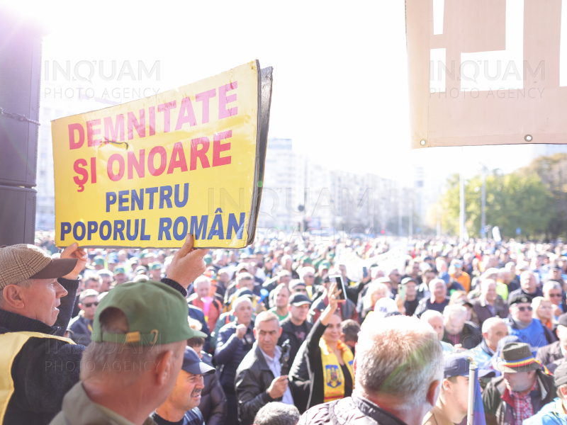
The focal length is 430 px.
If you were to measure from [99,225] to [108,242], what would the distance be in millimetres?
153

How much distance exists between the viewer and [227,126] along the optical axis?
202cm

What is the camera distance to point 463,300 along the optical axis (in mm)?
6673

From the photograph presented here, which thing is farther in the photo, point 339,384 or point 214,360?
point 214,360

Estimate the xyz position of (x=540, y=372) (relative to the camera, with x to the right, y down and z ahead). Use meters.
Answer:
(2.25, 1.40, 3.73)

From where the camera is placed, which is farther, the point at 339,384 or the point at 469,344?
the point at 469,344

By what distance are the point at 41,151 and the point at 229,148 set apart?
7307cm

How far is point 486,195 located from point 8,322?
7256 centimetres

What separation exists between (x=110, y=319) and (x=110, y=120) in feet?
5.08

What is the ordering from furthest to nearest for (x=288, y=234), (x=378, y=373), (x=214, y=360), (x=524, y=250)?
1. (x=288, y=234)
2. (x=524, y=250)
3. (x=214, y=360)
4. (x=378, y=373)

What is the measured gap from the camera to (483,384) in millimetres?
3722

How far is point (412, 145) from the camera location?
7.54 ft

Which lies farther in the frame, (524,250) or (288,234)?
(288,234)

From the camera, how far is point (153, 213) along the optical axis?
7.48 ft

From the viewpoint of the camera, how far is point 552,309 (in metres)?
5.78

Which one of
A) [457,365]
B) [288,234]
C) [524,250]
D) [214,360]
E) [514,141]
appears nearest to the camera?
[514,141]

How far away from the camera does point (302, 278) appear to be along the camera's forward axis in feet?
32.7

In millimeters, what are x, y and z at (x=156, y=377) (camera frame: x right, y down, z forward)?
(-383, 501, 1307)

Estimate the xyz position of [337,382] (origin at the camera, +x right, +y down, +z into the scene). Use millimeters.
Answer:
(514, 1637, 4121)

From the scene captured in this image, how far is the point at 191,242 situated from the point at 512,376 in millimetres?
3109

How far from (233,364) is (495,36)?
4.08 m

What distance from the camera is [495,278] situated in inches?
341

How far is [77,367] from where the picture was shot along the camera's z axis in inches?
67.4
